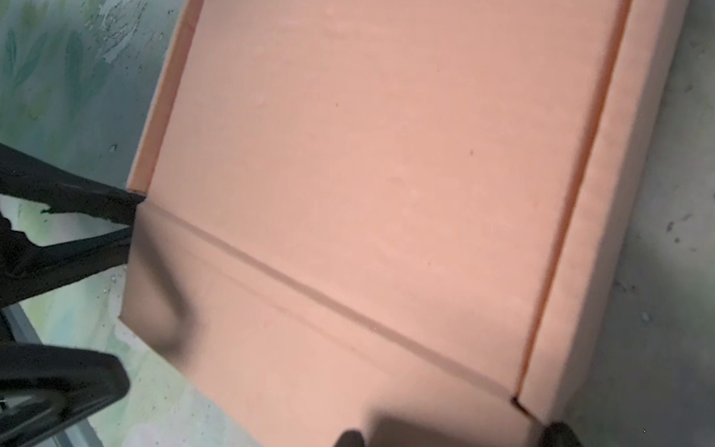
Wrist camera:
Q1. Depth-wise, which is further back, the spot at (292, 265) or the spot at (621, 25)?
A1. My answer is the spot at (292, 265).

Q2. Depth-wise, which is further back, the spot at (676, 401) or the spot at (299, 45)?
A2. My answer is the spot at (299, 45).

Q3. Depth-wise, which is further back, the spot at (525, 262) or the spot at (344, 411)?
A3. My answer is the spot at (344, 411).

Q4. How far is the spot at (525, 262) located from the spot at (299, 45)?
A4. About 3.5 inches, straight-line.

Q5. Estimate how far from the lens the spot at (444, 407) is.
A5. I'd say 3.7 inches.

